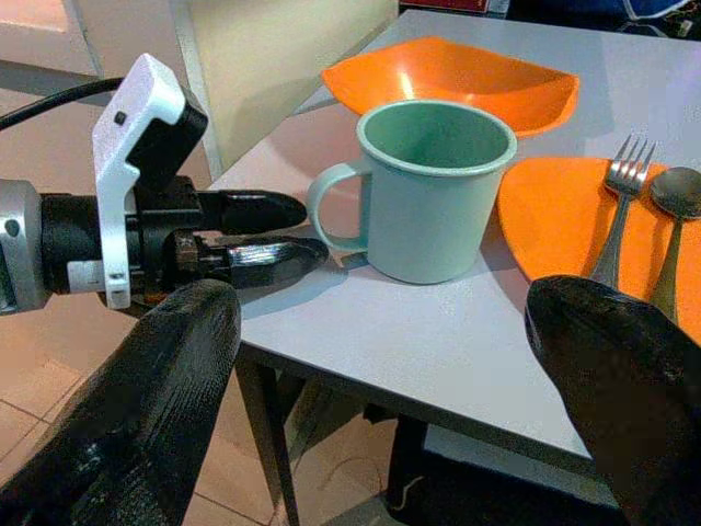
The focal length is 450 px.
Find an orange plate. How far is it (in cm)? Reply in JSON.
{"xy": [531, 98], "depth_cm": 36.7}
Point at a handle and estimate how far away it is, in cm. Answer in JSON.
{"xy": [344, 170], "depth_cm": 22.8}
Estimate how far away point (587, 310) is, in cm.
7.9
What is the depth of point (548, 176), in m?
0.322
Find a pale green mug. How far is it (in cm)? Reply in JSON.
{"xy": [436, 156], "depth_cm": 27.7}
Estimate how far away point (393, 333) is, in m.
0.233
